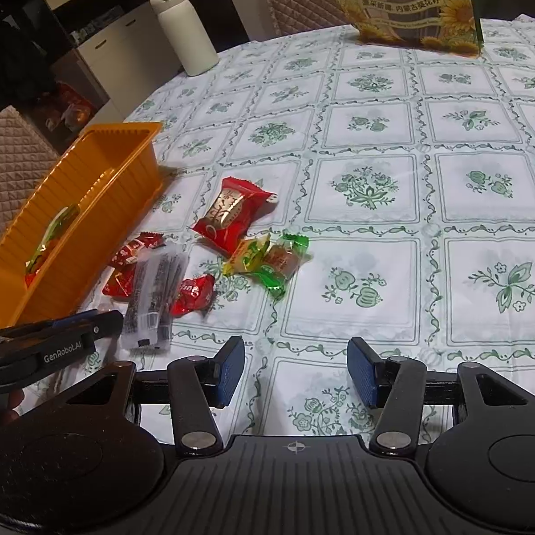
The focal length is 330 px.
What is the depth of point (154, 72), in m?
2.189
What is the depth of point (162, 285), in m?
0.235
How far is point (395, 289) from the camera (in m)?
0.200
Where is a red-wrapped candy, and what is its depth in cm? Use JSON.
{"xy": [228, 218], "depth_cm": 24.4}
